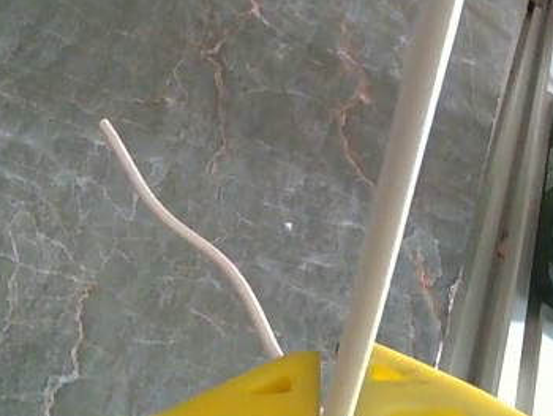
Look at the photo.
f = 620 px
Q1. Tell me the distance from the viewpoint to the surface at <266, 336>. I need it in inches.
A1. approximately 7.7 inches

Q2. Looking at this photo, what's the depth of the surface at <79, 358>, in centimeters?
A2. approximately 17.1 centimeters

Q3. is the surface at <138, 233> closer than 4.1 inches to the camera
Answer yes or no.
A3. no

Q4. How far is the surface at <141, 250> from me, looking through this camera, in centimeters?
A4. approximately 19.5 centimeters

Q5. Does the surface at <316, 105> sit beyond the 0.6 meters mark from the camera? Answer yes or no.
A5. no

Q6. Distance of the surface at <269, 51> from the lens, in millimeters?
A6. approximately 279 millimeters

